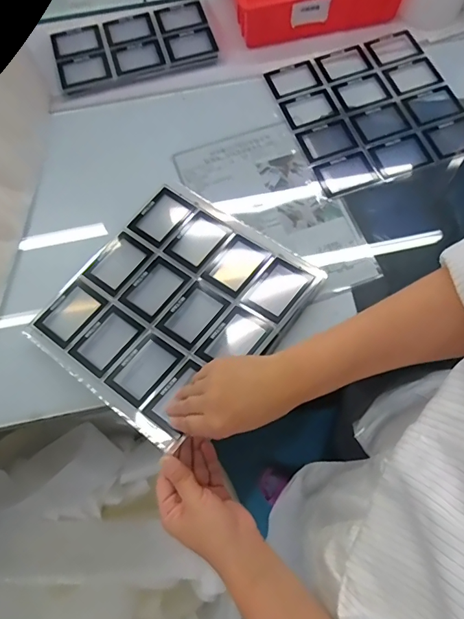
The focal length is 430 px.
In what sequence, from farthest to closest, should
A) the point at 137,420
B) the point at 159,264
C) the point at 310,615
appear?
the point at 159,264 > the point at 137,420 > the point at 310,615

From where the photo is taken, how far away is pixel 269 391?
0.41 metres

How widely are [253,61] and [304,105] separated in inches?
5.23

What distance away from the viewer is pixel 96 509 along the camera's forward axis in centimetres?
80.7

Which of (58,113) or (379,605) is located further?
(58,113)

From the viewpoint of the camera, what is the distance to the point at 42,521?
765 mm

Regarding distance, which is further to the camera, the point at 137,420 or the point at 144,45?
the point at 144,45

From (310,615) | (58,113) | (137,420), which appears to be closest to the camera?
(310,615)

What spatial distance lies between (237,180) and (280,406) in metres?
0.41

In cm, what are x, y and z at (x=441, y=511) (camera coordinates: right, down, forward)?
(11.9, 11.4, 23.7)

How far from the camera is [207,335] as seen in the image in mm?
538

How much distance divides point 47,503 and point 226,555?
20.85 inches

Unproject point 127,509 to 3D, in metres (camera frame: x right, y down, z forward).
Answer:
(-0.211, 0.407, 0.854)

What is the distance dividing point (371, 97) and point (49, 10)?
60.7cm

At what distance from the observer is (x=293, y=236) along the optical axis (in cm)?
63.2

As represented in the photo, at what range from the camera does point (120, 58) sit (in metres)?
0.76

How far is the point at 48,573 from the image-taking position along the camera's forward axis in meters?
0.74

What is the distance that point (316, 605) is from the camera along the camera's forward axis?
362mm

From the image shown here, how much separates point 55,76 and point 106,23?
149 millimetres

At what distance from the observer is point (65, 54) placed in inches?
29.76

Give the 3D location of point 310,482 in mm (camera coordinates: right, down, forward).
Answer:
(94, 209, 509)

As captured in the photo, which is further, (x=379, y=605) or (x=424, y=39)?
(x=424, y=39)

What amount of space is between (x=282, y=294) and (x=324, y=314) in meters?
0.07
